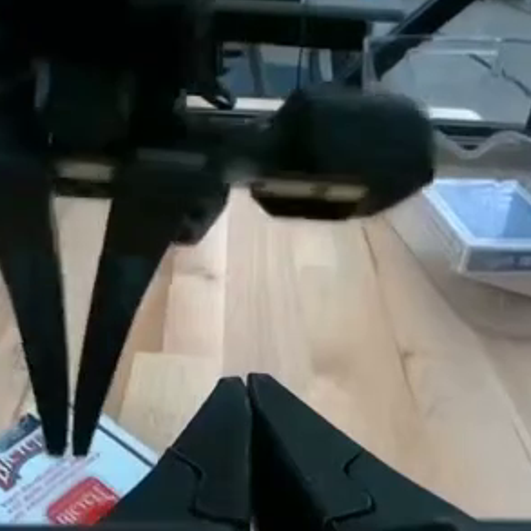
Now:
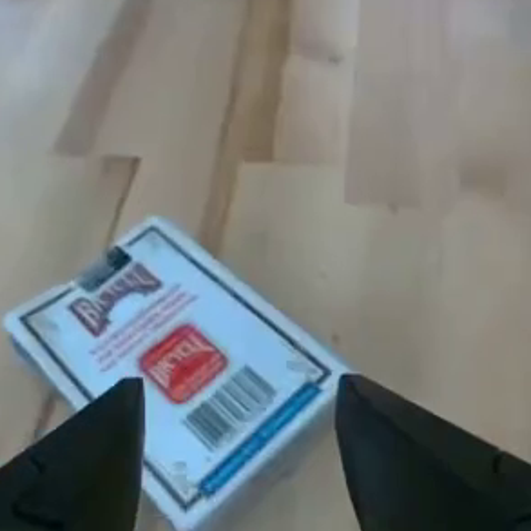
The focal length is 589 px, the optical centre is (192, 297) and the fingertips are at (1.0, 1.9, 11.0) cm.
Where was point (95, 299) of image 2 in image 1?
[6, 458]
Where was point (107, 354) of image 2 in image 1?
[17, 505]
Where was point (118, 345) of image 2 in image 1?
[27, 497]
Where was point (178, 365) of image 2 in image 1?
[83, 512]
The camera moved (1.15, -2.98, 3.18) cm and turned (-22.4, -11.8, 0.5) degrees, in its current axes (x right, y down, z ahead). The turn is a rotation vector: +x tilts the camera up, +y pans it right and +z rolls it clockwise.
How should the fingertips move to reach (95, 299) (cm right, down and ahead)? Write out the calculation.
Match in image 1: (6, 458)
Lens distortion: small
With the camera's turn undone = (6, 458) rotated by (22.4, 11.8, -0.5) degrees = (138, 222)
Parallax in y = 222 - 299 = -77 px
Pixels from centre = 222 - 297 = -75 px
Depth = (focal length * move down - pixels from centre * move ahead) / parallax = (589 * (-2.98) - (-75) * 3.18) / (-77) = (-1755.22 - (-238.5)) / (-77) = -1516.72 / (-77) = 19.7 cm
Right of the camera = (x - centre x) * depth / focal length = (95 - 192) * 19.7 / 589 = -3.2 cm
Down from the camera = (y - centre y) * depth / focal length = (299 - 297) * 19.7 / 589 = 0.1 cm
From the fingertips = (right, down, depth) - fingertips = (-3.2, 0.1, 19.7) - (1.0, 1.9, 11.0) = (-4.2, -1.8, 8.7) cm
If I closed now, would that point be between the fingertips? no
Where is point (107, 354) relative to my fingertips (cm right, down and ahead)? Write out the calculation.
Match in image 1: (17, 505)
Lens distortion: small
With the camera's turn undone = (17, 505) rotated by (22.4, 11.8, -0.5) degrees = (151, 264)
Parallax in y = 264 - 354 = -90 px
Pixels from centre = 264 - 297 = -33 px
Depth = (focal length * move down - pixels from centre * move ahead) / parallax = (589 * (-2.98) - (-33) * 3.18) / (-90) = (-1755.22 - (-104.94)) / (-90) = -1650.28 / (-90) = 18.3 cm
Right of the camera = (x - centre x) * depth / focal length = (107 - 192) * 18.3 / 589 = -2.6 cm
Down from the camera = (y - centre y) * depth / focal length = (354 - 297) * 18.3 / 589 = 1.8 cm
From the fingertips = (right, down, depth) - fingertips = (-2.6, 1.8, 18.3) - (1.0, 1.9, 11.0) = (-3.6, -0.1, 7.3) cm
If I closed now, would that point be between the fingertips? no
